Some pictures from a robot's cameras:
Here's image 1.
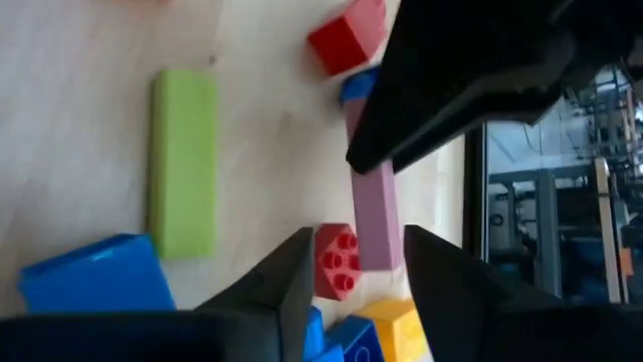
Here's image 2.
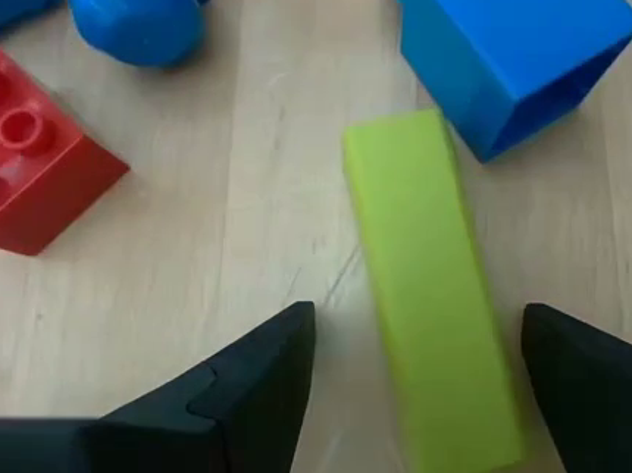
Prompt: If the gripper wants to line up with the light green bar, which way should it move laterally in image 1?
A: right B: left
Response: B: left

